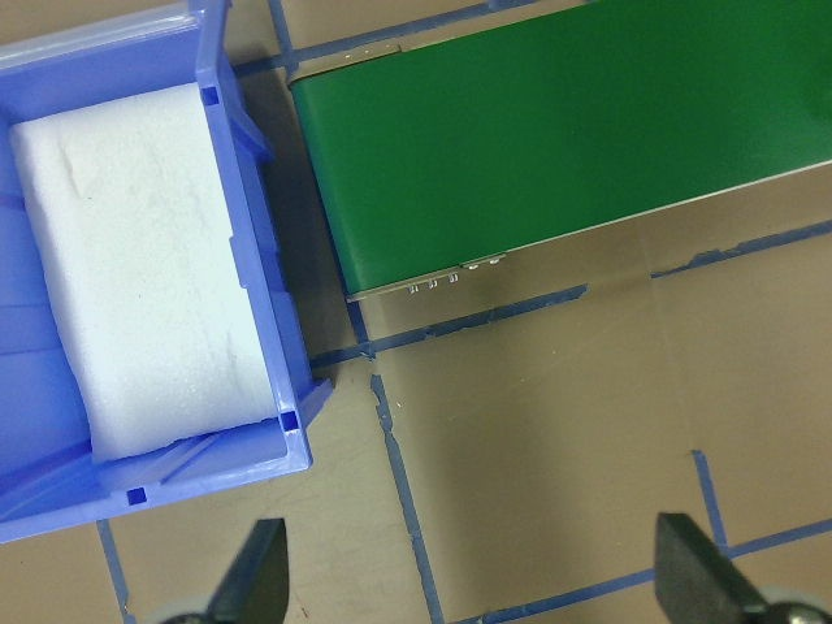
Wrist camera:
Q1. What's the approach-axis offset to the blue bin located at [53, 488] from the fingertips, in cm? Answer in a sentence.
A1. The forward offset of the blue bin from the gripper's fingertips along the approach axis is 23.1cm.

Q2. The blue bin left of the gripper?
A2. yes

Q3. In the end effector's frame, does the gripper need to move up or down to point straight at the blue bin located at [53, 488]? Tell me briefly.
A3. The gripper should go down.

